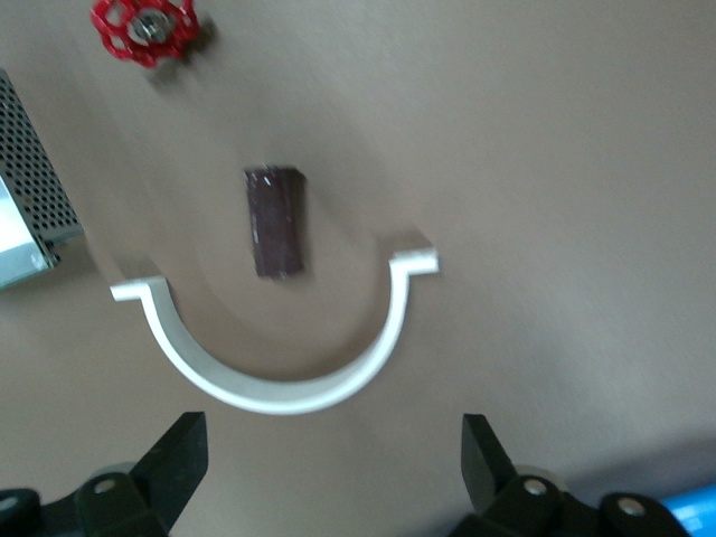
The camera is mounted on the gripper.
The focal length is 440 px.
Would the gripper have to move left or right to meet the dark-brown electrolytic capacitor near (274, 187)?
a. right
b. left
b
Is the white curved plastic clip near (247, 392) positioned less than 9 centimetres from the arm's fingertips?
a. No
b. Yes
a
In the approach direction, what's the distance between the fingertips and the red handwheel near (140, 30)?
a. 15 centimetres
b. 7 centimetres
b
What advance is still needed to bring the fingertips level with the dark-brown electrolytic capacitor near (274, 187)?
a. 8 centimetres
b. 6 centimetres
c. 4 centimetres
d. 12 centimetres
a
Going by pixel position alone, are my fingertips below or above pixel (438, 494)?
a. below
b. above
b
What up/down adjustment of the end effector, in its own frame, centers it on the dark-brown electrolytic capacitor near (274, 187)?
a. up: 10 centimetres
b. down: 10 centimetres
a
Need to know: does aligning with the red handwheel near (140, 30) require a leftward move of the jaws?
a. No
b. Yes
b
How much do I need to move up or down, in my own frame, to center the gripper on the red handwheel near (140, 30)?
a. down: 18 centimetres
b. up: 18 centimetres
b
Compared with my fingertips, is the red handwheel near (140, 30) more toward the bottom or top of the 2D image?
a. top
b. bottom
a
